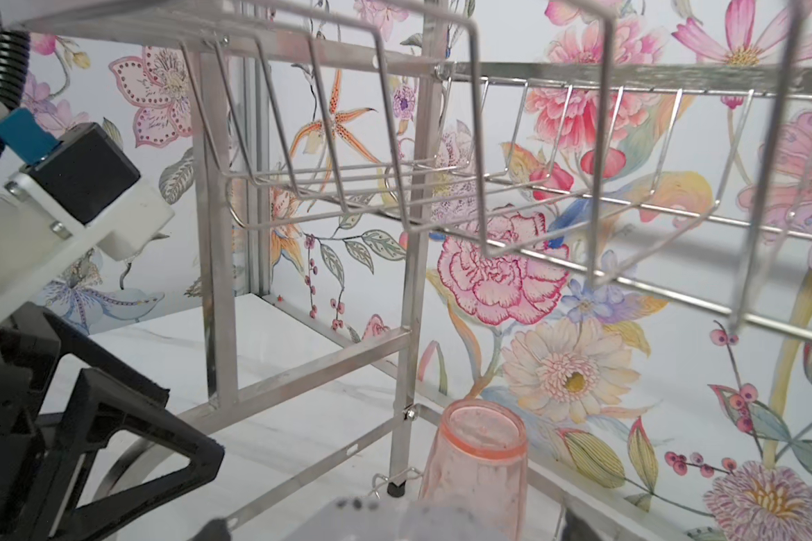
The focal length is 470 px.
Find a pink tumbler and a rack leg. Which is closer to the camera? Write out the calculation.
Pink tumbler: pixel (476, 459), depth ≈ 27.4 cm
Rack leg: pixel (425, 126), depth ≈ 31.8 cm
Comparison: 27.4 < 31.8
Answer: pink tumbler
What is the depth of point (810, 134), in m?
0.336
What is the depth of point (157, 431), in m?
0.190
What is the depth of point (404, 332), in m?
0.361
